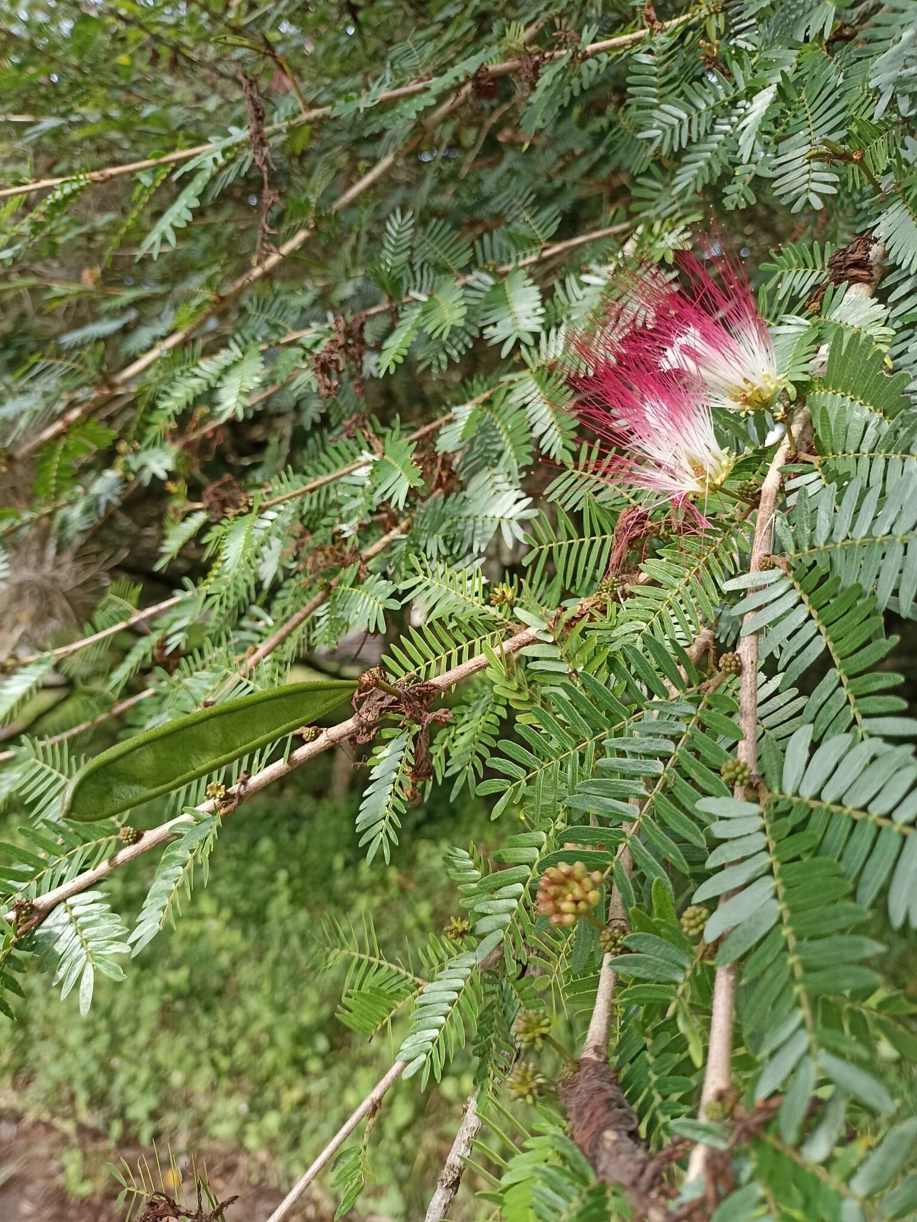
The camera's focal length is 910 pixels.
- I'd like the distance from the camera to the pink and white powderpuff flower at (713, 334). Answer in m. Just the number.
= 0.191
